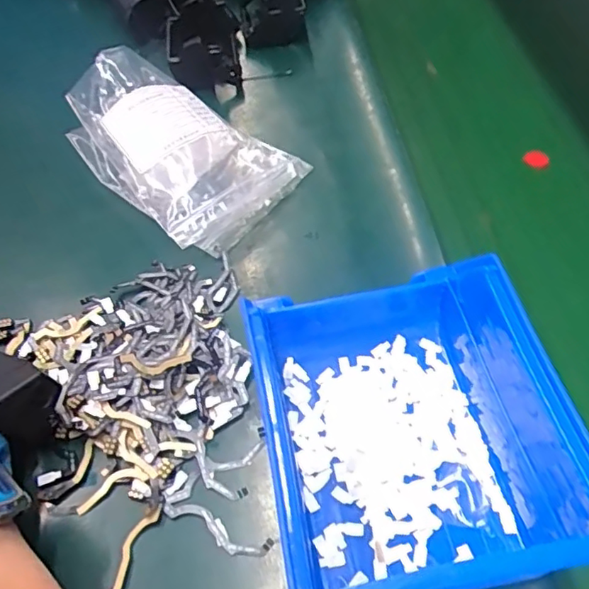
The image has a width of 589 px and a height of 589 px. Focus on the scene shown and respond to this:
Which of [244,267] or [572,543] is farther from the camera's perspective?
[244,267]

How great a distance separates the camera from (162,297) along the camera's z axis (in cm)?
31.8

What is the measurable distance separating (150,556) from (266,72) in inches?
14.50

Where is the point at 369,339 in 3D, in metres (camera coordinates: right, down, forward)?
(0.038, 0.023, 0.284)

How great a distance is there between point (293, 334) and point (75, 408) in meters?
0.112

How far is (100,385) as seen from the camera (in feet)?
0.912

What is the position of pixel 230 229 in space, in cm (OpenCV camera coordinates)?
(-4.0, -4.0, 34.4)

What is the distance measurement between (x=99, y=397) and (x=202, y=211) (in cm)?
11.9

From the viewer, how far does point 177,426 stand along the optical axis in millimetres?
270

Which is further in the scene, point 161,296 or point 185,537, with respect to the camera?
point 161,296

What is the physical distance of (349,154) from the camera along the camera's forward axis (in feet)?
1.278

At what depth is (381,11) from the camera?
53.7 centimetres

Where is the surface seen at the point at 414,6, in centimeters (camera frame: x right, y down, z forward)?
(12.2, -29.3, 56.7)

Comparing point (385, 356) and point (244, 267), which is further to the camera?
point (244, 267)

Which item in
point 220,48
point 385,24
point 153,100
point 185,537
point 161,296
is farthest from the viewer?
point 385,24

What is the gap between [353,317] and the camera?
0.907ft

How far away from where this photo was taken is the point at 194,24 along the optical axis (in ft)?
1.471

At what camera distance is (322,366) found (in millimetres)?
283

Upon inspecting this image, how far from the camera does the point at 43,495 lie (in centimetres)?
25.5

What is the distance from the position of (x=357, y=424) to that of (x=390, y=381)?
2.9 centimetres

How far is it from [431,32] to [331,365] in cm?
38.0

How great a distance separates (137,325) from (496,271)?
0.596 feet

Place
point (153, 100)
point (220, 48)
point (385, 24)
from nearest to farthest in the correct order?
point (153, 100), point (220, 48), point (385, 24)
